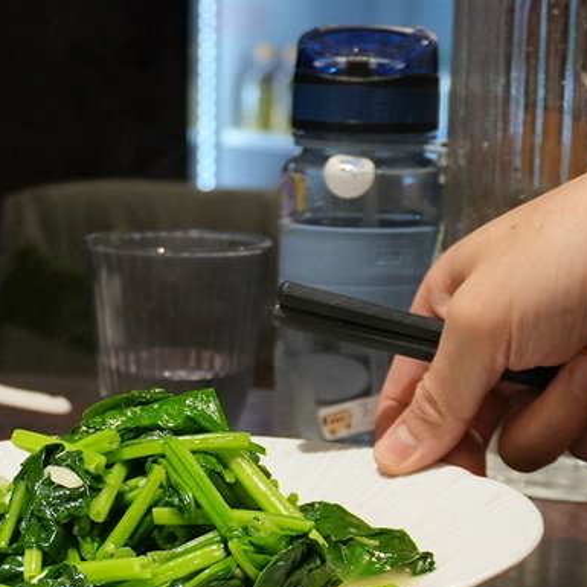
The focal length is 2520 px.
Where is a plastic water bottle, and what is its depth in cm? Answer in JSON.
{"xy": [354, 208], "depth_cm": 103.0}
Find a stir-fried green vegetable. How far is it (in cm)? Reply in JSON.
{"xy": [154, 525], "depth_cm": 82.4}
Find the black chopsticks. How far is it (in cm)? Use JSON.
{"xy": [386, 330], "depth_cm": 90.4}
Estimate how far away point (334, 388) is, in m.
1.029
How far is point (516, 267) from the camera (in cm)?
87.6
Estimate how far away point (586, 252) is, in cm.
87.5
